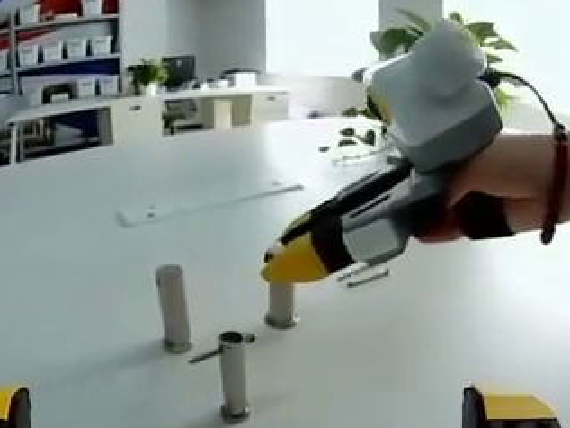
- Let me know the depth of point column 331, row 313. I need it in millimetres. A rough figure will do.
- 313 millimetres
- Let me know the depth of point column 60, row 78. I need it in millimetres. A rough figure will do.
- 4243 millimetres
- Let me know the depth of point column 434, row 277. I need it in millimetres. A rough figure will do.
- 370 millimetres
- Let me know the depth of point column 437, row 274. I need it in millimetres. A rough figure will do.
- 376 millimetres
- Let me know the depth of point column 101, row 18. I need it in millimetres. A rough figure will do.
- 4325 millimetres
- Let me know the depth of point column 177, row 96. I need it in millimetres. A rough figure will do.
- 3184 millimetres
